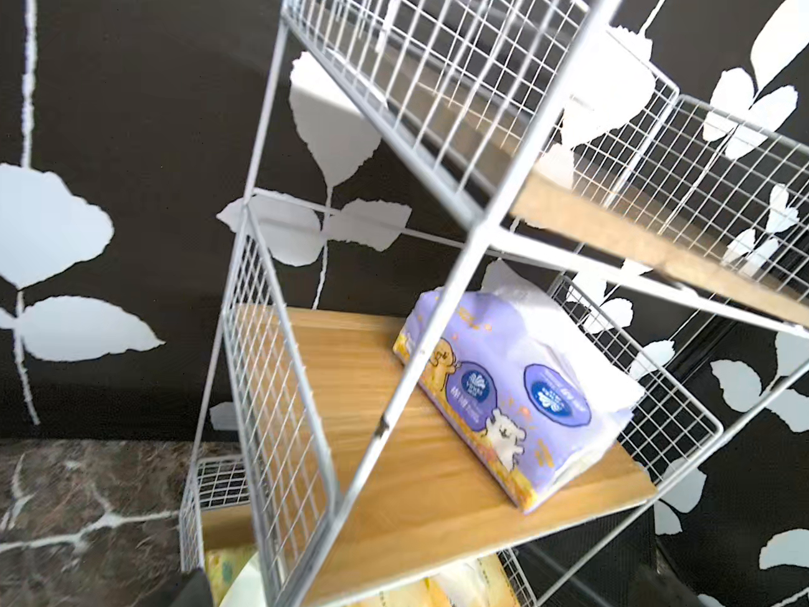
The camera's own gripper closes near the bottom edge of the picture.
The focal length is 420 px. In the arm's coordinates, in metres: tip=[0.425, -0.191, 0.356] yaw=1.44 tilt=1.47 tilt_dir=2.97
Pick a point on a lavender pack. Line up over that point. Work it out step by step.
Lavender pack: at (515, 394)
Where the gripper would land: below the picture
Gap right in the picture ≈ 0.064 m
Gap up in the picture ≈ 0.133 m
Picture right, in the arm's axes = (cos(yaw), sin(yaw)) = (cos(1.44), sin(1.44)) = (0.130, 0.991)
Picture up, in the arm's axes = (-sin(yaw), cos(yaw)) = (-0.991, 0.130)
Move = gap right × picture right + gap up × picture up = 0.064 × (0.130, 0.991) + 0.133 × (-0.991, 0.130) = (-0.123, 0.081) m
New position = tip + move = (0.425, -0.191) + (-0.123, 0.081) = (0.302, -0.110) m
Distance to move = √((-0.123)² + 0.081²) = 0.147 m
Lined up already (within 0.02 m)? 0.147 ≥ 0.02, so no
